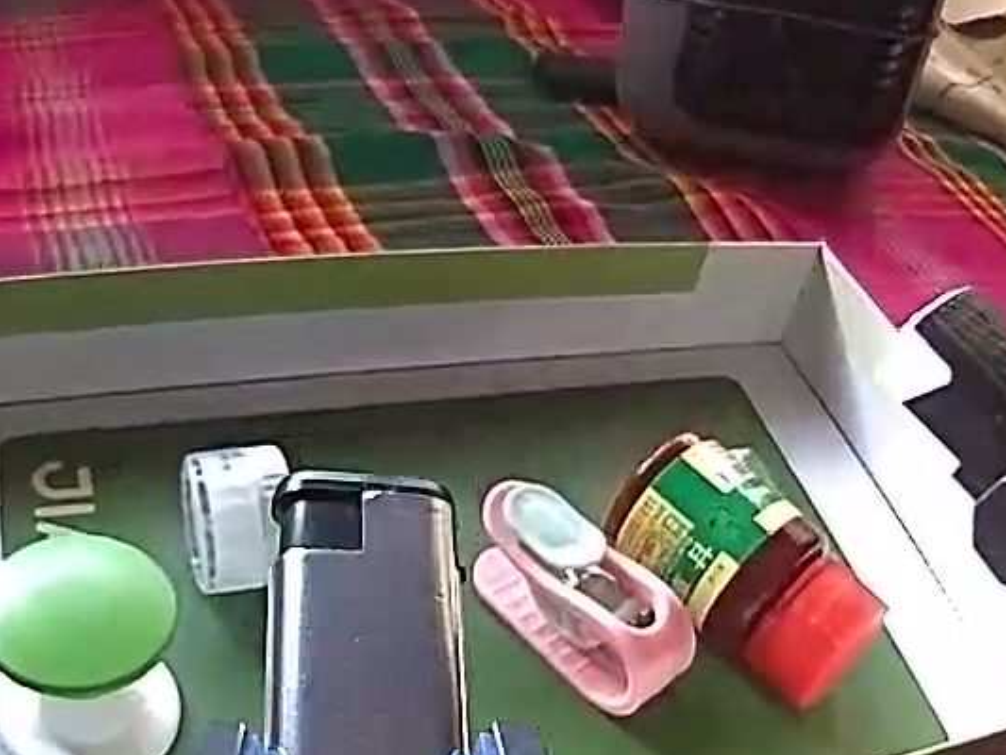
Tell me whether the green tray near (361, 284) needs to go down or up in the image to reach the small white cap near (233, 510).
down

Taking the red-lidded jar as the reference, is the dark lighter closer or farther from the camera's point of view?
closer

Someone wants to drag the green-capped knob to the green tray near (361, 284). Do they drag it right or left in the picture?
right

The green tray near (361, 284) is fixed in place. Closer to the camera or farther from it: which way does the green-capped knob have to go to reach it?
farther

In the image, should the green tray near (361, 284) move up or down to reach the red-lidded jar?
down

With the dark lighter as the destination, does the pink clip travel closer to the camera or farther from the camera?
closer

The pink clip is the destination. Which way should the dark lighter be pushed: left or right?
right

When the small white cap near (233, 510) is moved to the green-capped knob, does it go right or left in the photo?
left

